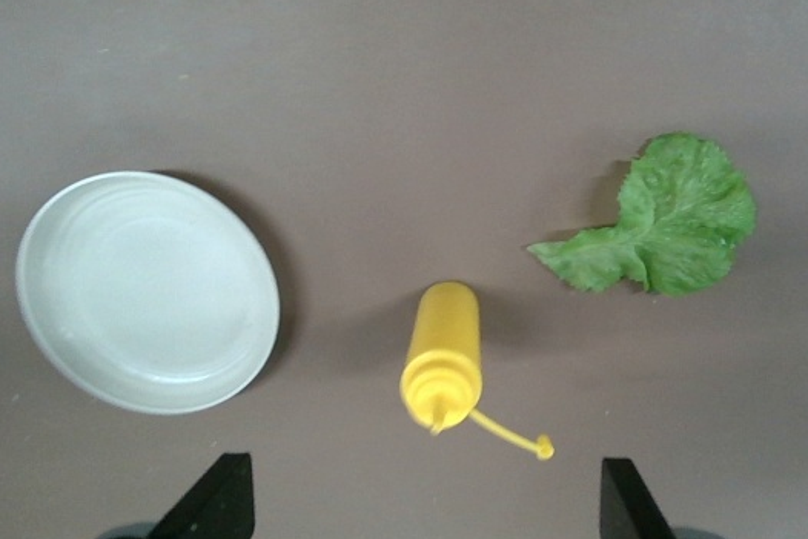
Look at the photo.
Is the gripper's fingertip position short of the leaf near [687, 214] after moving 0.6m forward? True or false?
Answer: false
For avoiding the leaf, which lateral direction is correct for the gripper?
Answer: left
If we drive the gripper forward 0.2m, do the fingertips go past the point where they'd be even with the yellow squeeze bottle? True or false?
Answer: true
Down or up in the image: which way moves the gripper away from the leaf?
Answer: down
From the camera's view, to reach the yellow squeeze bottle, which way must the leaf travel horizontally?
Answer: left
Is the yellow squeeze bottle down or up from the leaf as it appears in the image?
Answer: down
